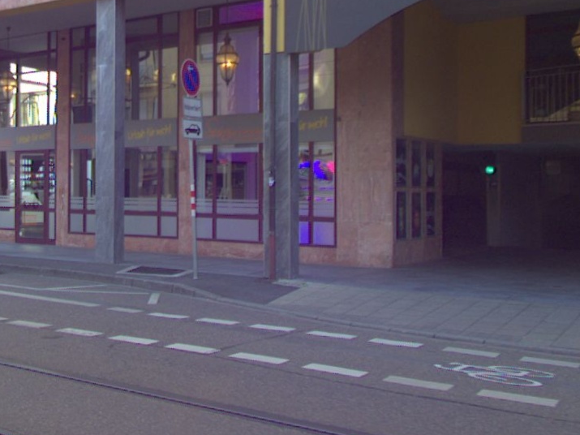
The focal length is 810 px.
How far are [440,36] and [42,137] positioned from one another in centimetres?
910

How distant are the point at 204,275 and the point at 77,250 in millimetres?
5388

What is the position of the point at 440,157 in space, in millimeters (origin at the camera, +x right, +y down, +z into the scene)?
(2895, -1199, 17535)

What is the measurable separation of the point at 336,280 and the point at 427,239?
4444 millimetres

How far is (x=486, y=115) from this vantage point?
61.0 ft

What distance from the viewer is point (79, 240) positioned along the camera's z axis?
724 inches

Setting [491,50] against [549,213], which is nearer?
[491,50]

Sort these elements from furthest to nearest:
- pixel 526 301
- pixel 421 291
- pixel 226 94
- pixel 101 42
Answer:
1. pixel 101 42
2. pixel 226 94
3. pixel 421 291
4. pixel 526 301

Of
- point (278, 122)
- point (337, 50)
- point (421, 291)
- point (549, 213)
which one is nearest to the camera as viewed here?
point (421, 291)

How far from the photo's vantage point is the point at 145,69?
75.2 ft

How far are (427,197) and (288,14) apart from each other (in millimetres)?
5426

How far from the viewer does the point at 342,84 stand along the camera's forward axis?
15.5 m

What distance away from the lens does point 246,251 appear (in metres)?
16.5

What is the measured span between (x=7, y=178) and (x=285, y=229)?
11.2m

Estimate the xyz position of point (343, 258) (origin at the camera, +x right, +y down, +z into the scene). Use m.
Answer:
(0.91, 0.71, 15.59)

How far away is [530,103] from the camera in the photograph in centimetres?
1837

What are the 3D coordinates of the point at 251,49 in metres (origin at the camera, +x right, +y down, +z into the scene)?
(-0.77, -3.26, 16.40)

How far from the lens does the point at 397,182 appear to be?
15.3m

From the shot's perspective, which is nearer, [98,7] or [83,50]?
[98,7]

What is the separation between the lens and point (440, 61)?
17652 millimetres

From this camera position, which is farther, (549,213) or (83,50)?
(549,213)

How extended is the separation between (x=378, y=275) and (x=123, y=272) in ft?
13.4

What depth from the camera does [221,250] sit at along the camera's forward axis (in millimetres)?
16699
